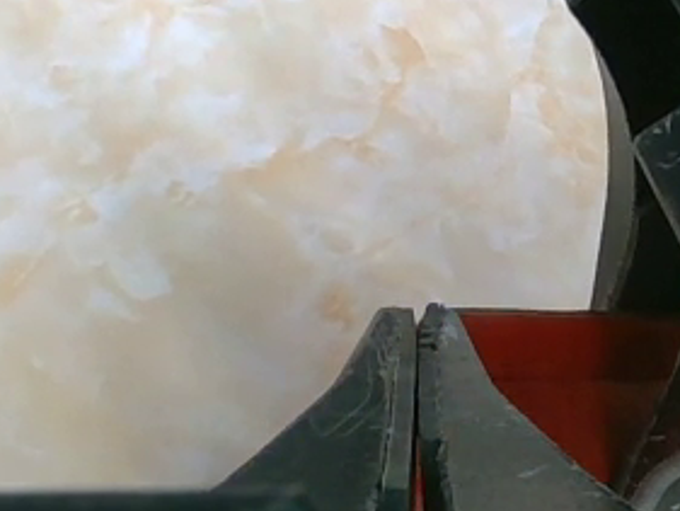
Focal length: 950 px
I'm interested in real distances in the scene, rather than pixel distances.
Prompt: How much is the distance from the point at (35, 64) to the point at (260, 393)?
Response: 12.5 centimetres

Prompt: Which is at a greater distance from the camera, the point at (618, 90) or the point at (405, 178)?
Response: the point at (405, 178)

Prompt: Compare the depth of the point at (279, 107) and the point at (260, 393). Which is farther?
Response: the point at (279, 107)

